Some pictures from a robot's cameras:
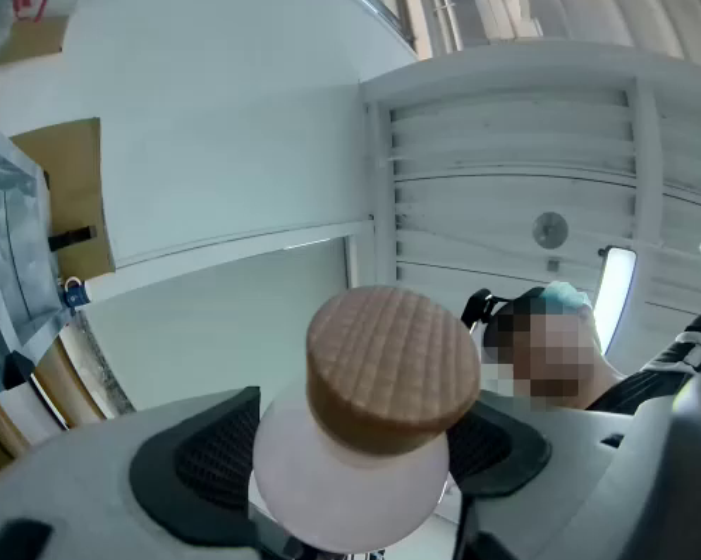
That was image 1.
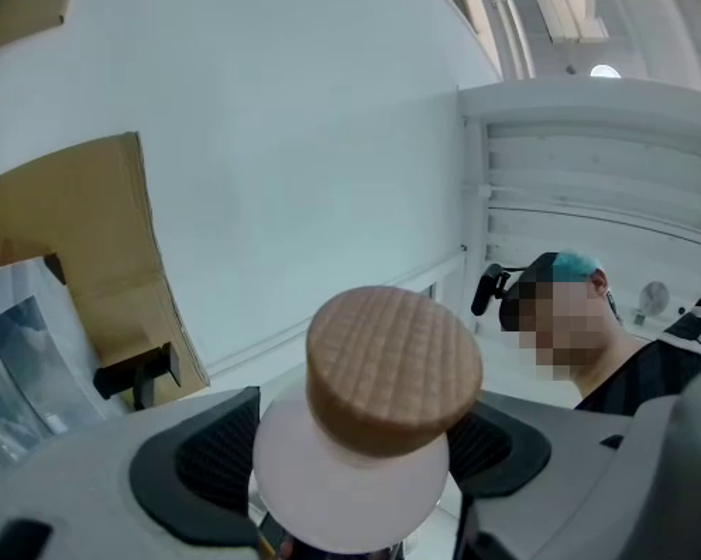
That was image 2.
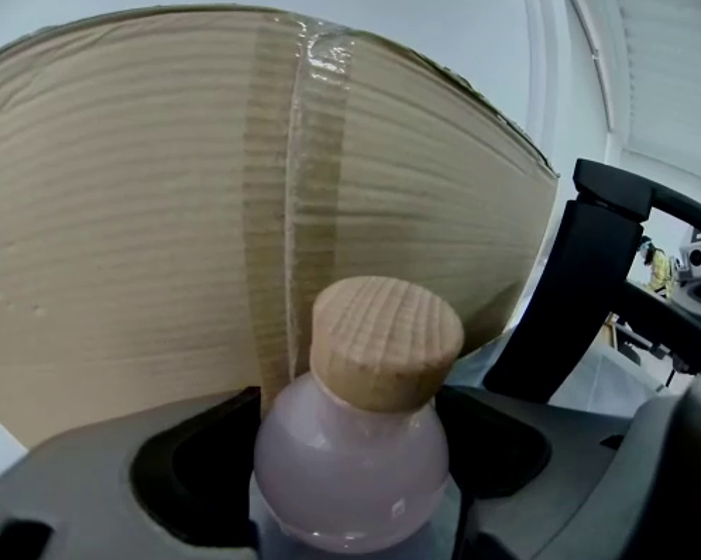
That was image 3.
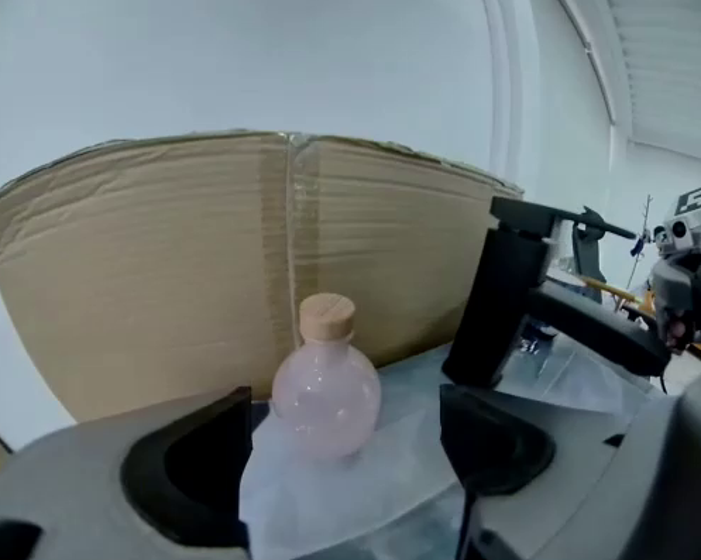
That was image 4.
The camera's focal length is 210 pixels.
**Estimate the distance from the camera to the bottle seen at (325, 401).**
The camera is 0.1 m from the bottle seen at (325, 401).

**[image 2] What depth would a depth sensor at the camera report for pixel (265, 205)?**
The depth is 0.5 m.

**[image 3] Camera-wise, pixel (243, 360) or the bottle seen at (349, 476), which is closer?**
I'd say the bottle seen at (349, 476).

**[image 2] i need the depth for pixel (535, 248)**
1.3 m, roughly.

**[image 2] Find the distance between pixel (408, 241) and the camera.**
I'd say 1.0 m.

